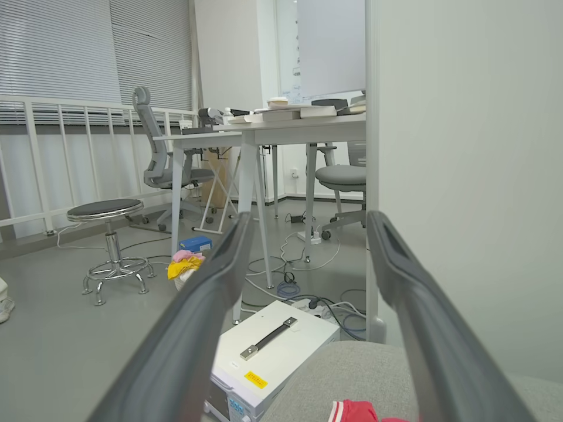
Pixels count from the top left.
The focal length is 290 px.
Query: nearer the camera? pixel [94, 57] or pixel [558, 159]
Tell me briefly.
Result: Pixel [558, 159].
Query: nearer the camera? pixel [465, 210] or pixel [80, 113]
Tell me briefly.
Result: Pixel [465, 210].
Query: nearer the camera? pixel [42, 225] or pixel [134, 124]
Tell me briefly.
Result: Pixel [42, 225].
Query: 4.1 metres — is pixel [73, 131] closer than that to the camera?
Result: yep
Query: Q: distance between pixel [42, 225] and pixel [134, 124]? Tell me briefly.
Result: Straight line: 1.17 metres.
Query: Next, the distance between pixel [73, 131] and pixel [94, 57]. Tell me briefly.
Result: They're about 0.64 metres apart.
